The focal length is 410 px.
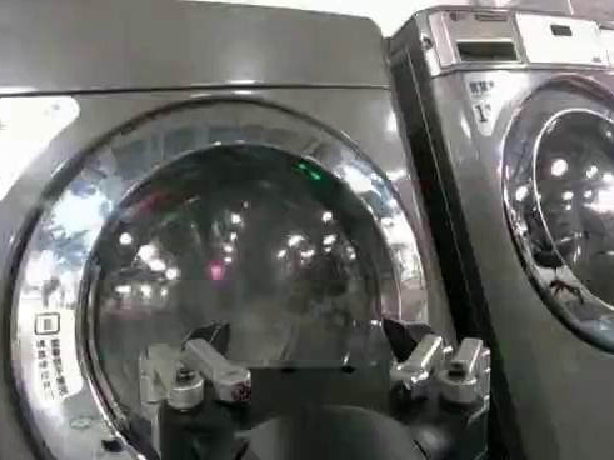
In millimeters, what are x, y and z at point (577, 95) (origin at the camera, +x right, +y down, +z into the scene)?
(583, -290, 909)

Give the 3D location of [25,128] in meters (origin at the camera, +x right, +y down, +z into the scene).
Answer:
(-0.340, -0.123, 0.484)

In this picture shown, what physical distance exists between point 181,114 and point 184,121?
0.47 inches

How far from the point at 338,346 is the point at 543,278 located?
425 mm

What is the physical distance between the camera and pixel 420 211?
0.715 meters

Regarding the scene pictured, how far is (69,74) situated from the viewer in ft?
1.681

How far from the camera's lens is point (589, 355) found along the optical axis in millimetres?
789

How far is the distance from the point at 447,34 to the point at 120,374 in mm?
781

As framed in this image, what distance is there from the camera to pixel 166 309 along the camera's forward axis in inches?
20.74

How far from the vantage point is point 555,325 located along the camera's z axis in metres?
0.767

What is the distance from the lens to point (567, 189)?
937 millimetres

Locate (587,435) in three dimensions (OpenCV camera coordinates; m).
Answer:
(0.498, 0.366, 0.743)

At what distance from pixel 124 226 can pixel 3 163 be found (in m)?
0.155

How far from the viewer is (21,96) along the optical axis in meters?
0.490

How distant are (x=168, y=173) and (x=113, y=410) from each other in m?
0.291

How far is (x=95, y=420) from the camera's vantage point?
1.465 feet

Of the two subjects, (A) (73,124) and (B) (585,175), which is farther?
(B) (585,175)

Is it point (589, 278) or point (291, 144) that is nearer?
point (291, 144)

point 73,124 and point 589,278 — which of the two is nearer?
point 73,124

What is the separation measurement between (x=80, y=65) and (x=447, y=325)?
68.3cm

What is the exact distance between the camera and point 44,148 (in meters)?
0.488
